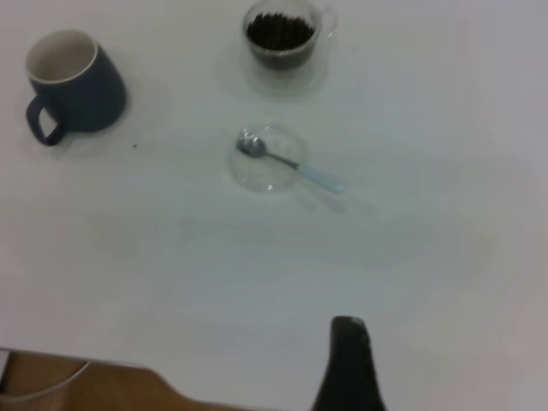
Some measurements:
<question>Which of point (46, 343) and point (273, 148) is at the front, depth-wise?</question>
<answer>Point (46, 343).</answer>
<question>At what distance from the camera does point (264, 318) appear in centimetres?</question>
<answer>Around 49.0 cm.</answer>
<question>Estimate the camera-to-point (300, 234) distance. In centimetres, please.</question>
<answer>Around 52.7 cm.</answer>
